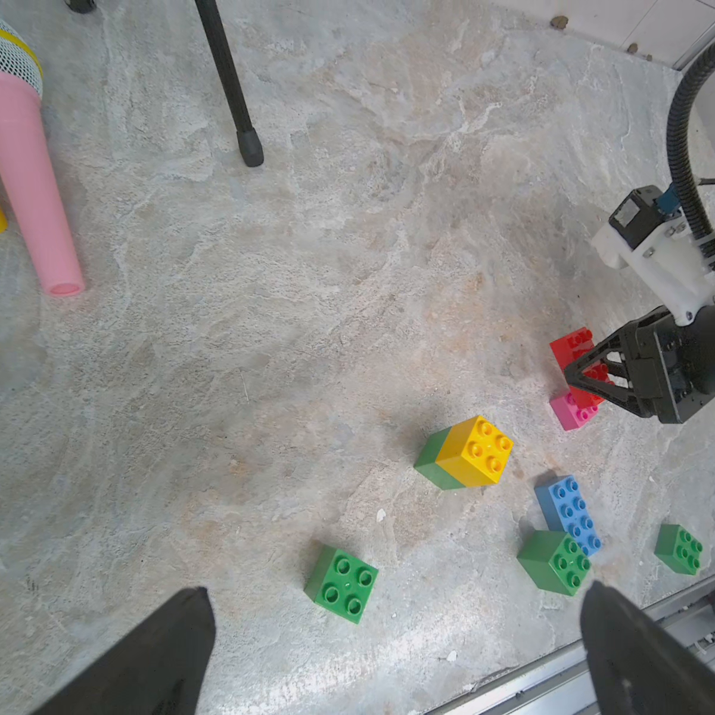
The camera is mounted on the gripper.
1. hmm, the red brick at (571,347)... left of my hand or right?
Right
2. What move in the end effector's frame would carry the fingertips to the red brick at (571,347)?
162 mm to the right, then 58 mm down, then 281 mm forward
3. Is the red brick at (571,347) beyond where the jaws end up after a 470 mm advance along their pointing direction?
No
